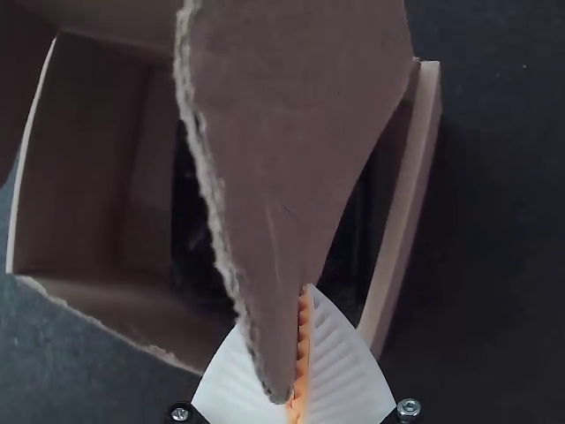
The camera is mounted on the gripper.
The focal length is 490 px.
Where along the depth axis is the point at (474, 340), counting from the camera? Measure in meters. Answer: The camera is 0.221 meters from the point at (474, 340).
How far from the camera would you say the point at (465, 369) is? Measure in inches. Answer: That's 8.8 inches.
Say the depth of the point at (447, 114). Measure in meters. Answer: Roughly 0.226 meters.
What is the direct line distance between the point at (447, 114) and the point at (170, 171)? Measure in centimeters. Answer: It's about 15.2 centimeters.
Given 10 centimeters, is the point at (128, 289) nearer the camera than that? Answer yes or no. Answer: No.
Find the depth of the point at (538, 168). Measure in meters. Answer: Close to 0.211 meters.
